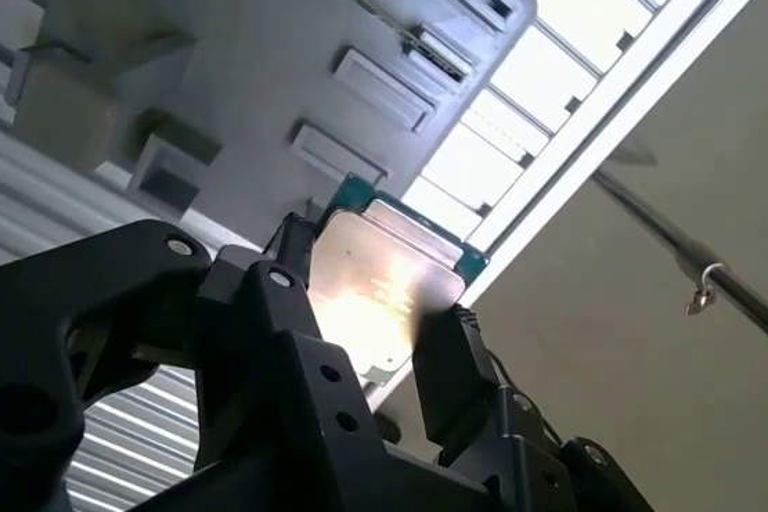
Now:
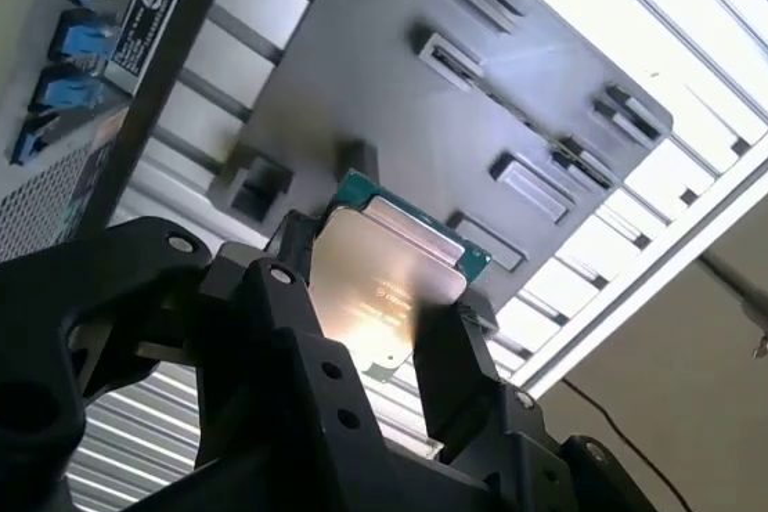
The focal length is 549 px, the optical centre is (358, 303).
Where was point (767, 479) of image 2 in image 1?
[751, 472]
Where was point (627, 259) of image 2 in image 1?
[509, 180]
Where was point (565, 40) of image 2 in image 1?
out of view
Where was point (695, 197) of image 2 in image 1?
[579, 103]
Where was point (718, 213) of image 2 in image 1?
[608, 122]
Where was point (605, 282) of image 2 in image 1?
[488, 210]
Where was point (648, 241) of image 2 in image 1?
[532, 159]
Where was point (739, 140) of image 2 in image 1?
[624, 34]
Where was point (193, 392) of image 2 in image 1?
hidden
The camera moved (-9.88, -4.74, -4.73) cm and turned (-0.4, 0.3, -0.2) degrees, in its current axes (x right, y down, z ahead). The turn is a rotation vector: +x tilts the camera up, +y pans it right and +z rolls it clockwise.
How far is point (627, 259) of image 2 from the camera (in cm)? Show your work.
In image 1: (509, 180)
Lens distortion: small
Without the rotation = (509, 180) rotated by (0.4, -0.3, 0.2) degrees = (507, 177)
Parallax in x = 507 - 627 = -120 px
Pixels from centre = 507 - 358 = 149 px
Depth = (focal length × move right - pixels from centre × move ahead) / parallax = (549 × (-9.88) - 149 × (-4.73)) / (-120) = (-5424.12 - (-704.77)) / (-120) = -4719.35 / (-120) = 39.3 cm
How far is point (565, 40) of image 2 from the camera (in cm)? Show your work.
In image 1: out of view, so can't triangulate
Estimated depth ≈ 30.7 cm
